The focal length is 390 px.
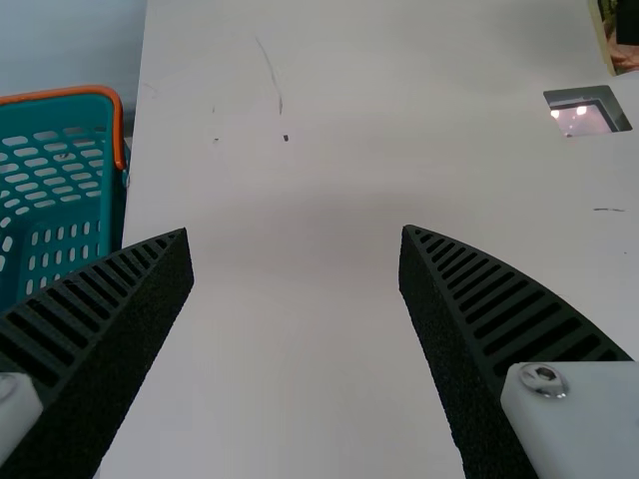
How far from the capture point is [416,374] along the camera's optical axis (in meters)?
0.25

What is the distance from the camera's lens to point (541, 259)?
28.0 cm

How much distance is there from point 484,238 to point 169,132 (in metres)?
0.27

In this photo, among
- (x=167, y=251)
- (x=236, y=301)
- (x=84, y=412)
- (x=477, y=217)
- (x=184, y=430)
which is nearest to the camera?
(x=84, y=412)

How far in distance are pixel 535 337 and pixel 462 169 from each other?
9.91 inches

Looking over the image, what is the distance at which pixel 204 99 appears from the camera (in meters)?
0.34

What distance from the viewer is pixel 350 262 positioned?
28.0cm

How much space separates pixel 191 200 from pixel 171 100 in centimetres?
10.5

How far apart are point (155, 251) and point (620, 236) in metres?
0.32

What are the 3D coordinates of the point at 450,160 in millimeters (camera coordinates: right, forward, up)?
(106, 314, 59)

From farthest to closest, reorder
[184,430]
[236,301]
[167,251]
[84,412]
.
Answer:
[236,301], [184,430], [167,251], [84,412]

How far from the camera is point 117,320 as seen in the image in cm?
8.8

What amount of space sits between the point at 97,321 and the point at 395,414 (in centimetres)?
20.5

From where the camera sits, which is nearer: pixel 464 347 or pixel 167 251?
pixel 464 347

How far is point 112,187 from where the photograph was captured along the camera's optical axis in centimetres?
33.3

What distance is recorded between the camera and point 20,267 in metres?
0.52

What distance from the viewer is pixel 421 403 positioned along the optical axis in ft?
0.80

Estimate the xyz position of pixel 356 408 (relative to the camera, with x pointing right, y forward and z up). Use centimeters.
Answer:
(2.3, 24.2, -10.9)

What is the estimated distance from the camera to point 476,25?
378 mm

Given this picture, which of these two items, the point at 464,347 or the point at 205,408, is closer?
the point at 464,347

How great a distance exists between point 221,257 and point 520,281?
22.3 cm

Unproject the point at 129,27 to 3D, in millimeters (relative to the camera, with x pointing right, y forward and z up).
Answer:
(-250, 506, 270)
